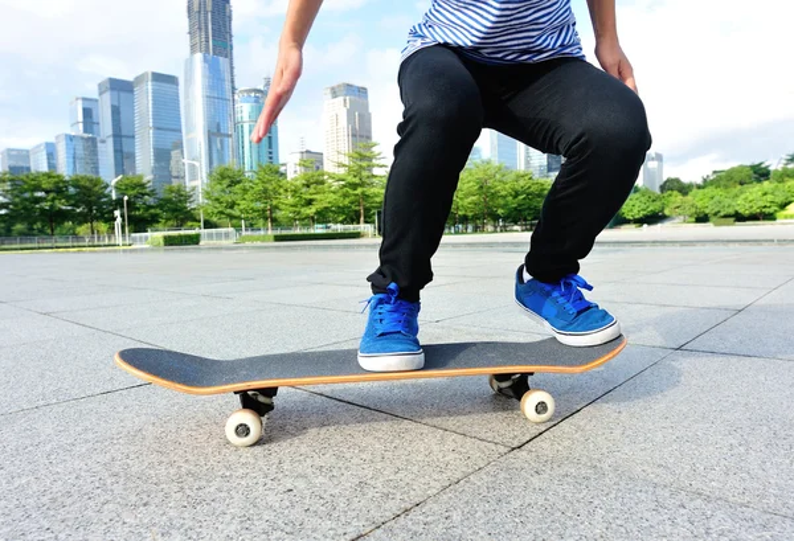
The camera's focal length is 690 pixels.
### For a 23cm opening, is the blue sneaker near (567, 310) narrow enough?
yep

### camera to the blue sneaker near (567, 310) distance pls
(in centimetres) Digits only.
114.7

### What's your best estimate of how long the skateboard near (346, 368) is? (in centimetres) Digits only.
75.0

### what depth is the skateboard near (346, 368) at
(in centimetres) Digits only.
102.5

